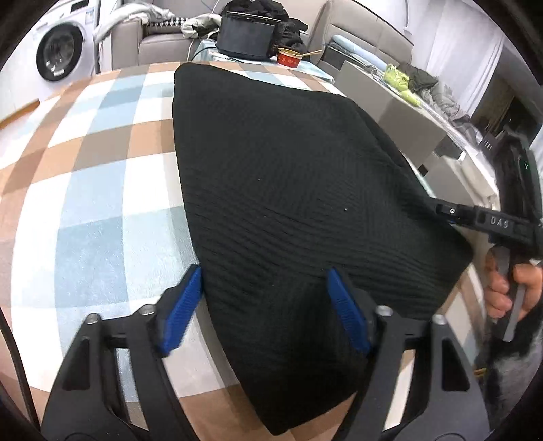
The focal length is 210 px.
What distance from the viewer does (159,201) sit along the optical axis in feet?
0.470

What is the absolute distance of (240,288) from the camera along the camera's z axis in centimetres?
11.5

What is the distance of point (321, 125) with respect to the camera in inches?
9.01

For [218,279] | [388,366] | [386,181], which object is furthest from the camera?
[386,181]

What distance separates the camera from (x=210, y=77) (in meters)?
0.230

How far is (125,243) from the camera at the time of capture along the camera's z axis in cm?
11.8

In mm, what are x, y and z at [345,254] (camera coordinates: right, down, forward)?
(58, 29, 140)

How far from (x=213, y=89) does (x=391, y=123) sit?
0.658m

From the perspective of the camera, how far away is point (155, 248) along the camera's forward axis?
12.3 cm

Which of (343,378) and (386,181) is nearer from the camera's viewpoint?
(343,378)

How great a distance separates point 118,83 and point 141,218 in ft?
1.043

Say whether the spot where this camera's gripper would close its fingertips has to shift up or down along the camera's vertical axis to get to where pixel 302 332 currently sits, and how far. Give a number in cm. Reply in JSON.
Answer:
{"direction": "down", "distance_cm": 3.4}

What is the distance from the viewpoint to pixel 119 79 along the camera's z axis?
26.1cm

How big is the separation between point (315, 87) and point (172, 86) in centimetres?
28.9

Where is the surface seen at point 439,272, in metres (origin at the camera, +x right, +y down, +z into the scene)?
(0.174, 0.058, 0.146)

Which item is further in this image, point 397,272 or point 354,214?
point 354,214

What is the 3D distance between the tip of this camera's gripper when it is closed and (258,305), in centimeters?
2.6

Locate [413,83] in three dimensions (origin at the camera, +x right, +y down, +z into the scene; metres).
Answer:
(1.911, -1.667, 1.762)

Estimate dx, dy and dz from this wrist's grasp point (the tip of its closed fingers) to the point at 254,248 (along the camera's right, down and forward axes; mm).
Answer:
(-6, -13, 1)

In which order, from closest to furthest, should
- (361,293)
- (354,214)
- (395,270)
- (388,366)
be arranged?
(388,366) < (361,293) < (395,270) < (354,214)

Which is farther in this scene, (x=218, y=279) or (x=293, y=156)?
(x=293, y=156)

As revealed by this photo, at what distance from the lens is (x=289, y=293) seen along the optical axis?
0.120 meters

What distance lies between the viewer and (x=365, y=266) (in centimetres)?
13.6

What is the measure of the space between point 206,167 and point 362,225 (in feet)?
0.442

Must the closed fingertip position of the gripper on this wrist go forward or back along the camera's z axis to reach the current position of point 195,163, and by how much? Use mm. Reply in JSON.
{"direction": "forward", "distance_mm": 27}

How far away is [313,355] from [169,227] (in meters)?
0.123

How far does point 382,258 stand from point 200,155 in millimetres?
168
